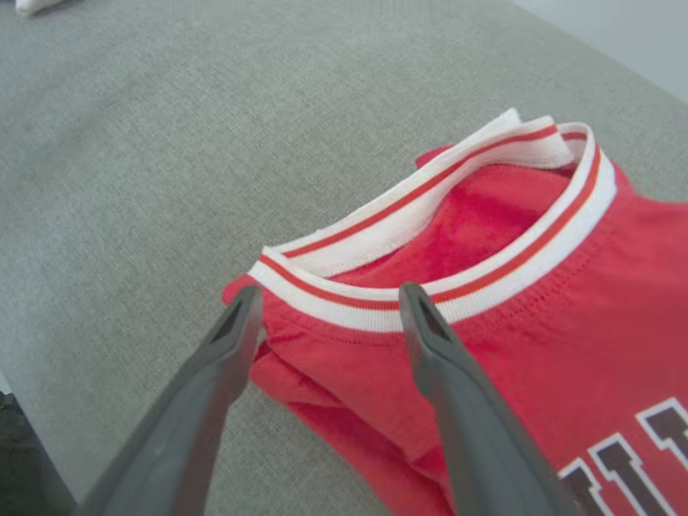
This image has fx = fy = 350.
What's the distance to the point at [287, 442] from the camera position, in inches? Depth: 5.8 inches.
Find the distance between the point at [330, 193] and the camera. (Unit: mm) It's about 196 millimeters away.
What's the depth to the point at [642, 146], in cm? Approximately 22.9 centimeters.
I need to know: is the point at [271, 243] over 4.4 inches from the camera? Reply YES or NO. YES
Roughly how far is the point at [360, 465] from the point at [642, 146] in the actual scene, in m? It's about 0.263 meters.
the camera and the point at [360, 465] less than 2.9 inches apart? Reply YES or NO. NO
